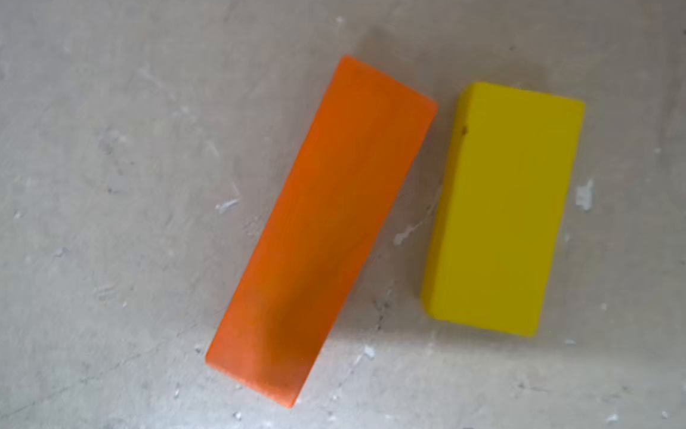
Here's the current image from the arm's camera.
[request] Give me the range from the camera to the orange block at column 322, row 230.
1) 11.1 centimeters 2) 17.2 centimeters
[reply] 1) 11.1 centimeters
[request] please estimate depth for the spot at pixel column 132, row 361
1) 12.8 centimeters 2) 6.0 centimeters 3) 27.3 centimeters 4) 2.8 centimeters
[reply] 1) 12.8 centimeters
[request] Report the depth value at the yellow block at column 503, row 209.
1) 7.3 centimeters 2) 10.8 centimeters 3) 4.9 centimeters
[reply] 2) 10.8 centimeters
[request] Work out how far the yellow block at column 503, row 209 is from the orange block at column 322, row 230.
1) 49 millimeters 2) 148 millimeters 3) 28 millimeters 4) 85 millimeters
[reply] 1) 49 millimeters
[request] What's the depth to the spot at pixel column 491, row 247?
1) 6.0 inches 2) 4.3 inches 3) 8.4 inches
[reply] 2) 4.3 inches
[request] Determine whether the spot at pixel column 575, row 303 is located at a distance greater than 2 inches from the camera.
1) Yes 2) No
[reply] 1) Yes
